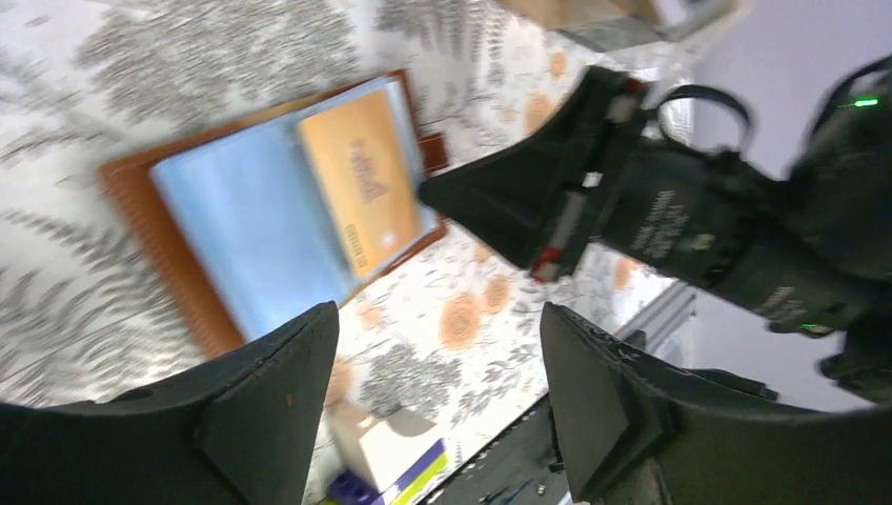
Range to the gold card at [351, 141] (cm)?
The depth is 22.6 cm.
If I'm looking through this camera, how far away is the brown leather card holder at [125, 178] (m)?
Maybe 0.166 m.
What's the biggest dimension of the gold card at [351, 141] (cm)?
Best guess, 8.5 cm.
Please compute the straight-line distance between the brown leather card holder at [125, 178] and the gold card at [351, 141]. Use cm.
Roughly 9.8 cm.
